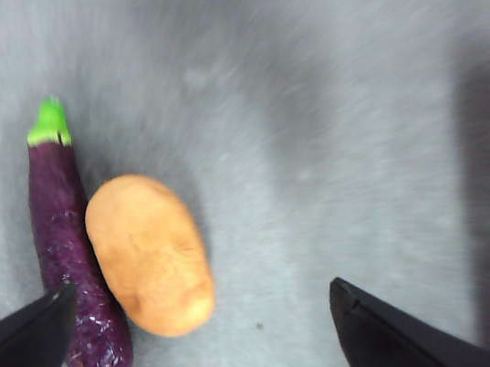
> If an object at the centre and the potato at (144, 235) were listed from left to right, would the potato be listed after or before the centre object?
before
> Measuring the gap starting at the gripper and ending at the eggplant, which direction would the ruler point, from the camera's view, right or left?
left
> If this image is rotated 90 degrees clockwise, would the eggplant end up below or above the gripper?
above
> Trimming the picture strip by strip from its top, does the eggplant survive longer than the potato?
yes
